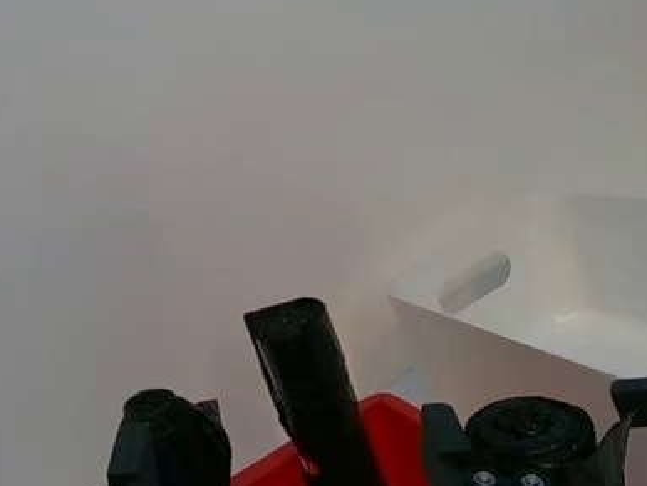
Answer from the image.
Q1. Estimate the true distance between the spot at <274, 352> and the spot at <94, 403>.
[A] 12 cm [B] 8 cm [C] 16 cm
A1. C

Q2. is the camera less than 29 cm away from the spot at <94, 403>
[A] Yes [B] No
A2. B

Q3. Give me the depth of the spot at <559, 225>.
[A] 33 cm [B] 101 cm [C] 57 cm
A3. C

Q4. Is the camera closer to the spot at <590, 168> than to the spot at <406, 361>?
[A] No [B] Yes
A4. A

